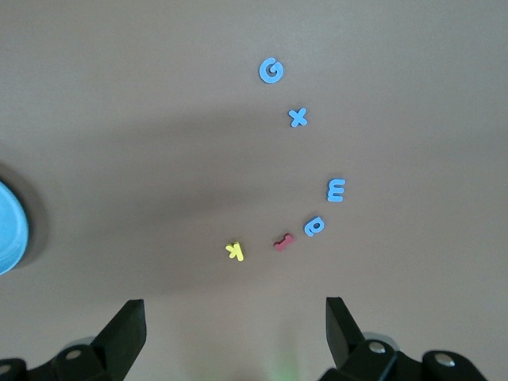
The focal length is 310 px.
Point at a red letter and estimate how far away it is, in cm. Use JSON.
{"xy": [282, 243], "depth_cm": 50.6}
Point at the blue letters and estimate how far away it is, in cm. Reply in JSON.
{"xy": [336, 191], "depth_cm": 47.9}
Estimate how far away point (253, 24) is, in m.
0.399
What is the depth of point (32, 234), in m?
0.492
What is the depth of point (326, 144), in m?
0.458
